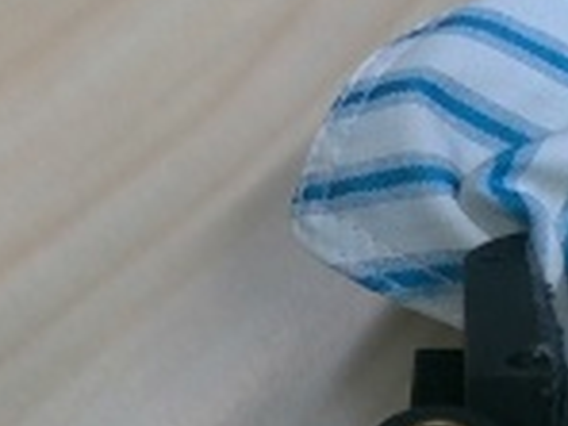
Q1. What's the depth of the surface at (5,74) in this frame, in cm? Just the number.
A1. 18.8

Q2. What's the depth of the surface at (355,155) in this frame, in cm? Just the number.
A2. 10.4

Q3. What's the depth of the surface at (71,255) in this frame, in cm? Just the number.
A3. 16.6

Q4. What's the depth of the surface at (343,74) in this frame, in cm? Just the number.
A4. 17.9

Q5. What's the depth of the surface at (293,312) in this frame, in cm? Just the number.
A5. 15.4

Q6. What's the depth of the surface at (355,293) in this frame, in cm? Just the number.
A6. 15.4

